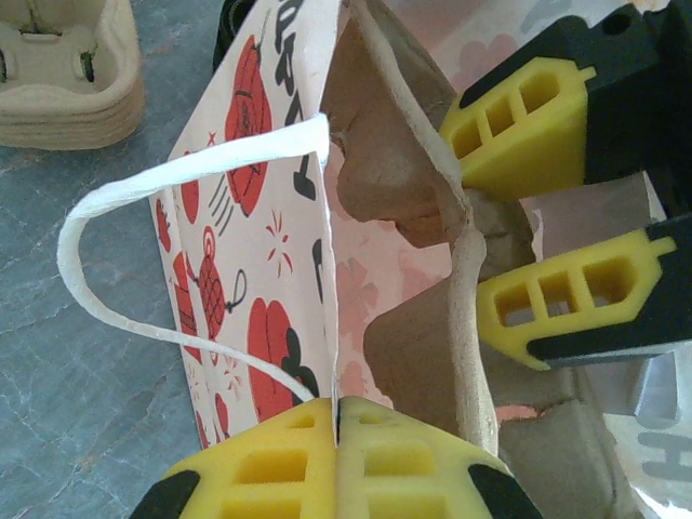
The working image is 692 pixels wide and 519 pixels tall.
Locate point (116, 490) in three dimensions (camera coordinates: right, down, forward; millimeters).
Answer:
(-150, 153, 280)

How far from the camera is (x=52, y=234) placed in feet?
0.959

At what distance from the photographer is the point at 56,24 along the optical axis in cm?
26.9

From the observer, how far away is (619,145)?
0.426 feet

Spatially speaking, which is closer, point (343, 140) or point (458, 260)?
point (458, 260)

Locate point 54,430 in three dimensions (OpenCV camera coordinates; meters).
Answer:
(-0.186, 0.111, 0.273)

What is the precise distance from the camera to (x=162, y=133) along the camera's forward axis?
13.12 inches

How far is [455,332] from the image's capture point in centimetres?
9.0

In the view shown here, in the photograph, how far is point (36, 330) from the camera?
0.915ft

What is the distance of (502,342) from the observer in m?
0.115

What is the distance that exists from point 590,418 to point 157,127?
1.107ft

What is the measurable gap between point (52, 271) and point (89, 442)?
117 mm

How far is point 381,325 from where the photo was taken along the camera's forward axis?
5.32 inches

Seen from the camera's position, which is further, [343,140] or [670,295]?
[343,140]

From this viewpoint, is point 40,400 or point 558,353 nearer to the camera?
point 558,353

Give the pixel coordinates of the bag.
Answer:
(249, 162)

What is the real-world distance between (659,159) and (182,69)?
339 millimetres

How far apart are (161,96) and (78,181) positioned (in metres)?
0.093
